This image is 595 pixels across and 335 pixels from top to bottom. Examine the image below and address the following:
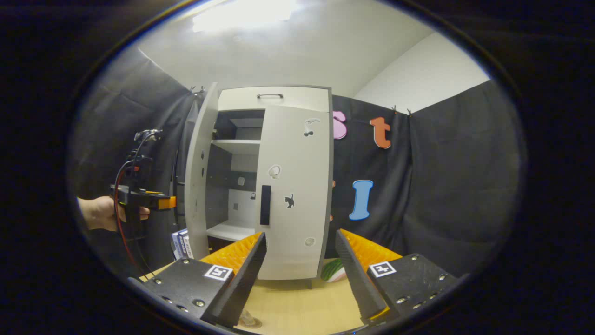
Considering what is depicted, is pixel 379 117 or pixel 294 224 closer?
pixel 294 224

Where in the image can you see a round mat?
(246, 319)

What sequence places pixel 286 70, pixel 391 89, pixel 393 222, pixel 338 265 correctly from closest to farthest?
1. pixel 338 265
2. pixel 393 222
3. pixel 391 89
4. pixel 286 70

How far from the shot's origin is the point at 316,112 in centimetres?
56.0

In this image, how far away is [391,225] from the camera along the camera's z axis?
35.80 inches

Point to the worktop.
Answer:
(302, 309)

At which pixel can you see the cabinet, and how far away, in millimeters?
[272, 100], 590 millimeters

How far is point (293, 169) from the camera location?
0.527 meters

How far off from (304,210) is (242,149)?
0.442 metres

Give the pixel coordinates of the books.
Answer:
(181, 242)

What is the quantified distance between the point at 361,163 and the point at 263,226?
30.34 inches

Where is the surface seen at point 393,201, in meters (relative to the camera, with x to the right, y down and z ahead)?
(0.705, 0.255, 0.916)

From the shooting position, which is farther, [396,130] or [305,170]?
[396,130]

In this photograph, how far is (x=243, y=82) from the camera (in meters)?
1.944

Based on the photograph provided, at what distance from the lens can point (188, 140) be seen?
827mm

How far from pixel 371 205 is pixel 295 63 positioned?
2.189 meters

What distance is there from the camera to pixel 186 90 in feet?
2.467

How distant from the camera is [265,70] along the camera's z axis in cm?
172.8

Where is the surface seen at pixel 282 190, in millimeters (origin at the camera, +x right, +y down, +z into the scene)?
(-53, 77, 515)

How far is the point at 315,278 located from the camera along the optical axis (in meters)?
0.474

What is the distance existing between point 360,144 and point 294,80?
73.52 inches
